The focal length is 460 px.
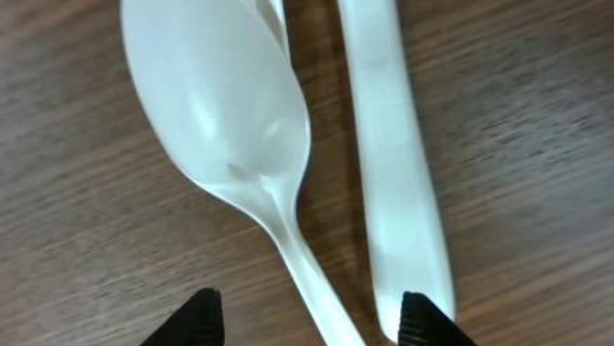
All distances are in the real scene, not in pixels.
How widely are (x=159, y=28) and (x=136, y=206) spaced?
0.045 meters

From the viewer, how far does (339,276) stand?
13.0cm

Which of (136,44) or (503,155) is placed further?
(503,155)

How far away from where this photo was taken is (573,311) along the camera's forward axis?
14.6 centimetres

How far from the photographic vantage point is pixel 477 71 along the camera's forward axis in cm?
10.8

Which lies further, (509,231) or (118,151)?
(509,231)

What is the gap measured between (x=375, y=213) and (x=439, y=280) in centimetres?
2.9

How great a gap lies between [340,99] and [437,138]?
2.7 centimetres

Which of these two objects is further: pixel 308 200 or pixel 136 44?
pixel 308 200

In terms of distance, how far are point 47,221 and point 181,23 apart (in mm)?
61

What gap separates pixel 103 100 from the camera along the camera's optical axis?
0.102 m

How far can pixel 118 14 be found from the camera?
0.311 feet

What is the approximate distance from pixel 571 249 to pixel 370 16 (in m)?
0.093

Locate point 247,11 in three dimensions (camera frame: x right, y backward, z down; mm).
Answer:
(-12, -95, -34)

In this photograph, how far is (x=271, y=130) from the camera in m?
0.106

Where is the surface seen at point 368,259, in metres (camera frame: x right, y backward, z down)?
(0.017, -0.129, 0.024)

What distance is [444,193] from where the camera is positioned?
0.400 ft

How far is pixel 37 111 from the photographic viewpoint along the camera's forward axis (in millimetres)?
102

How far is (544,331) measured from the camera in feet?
0.487

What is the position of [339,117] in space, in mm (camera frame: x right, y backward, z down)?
(8, -110, -14)
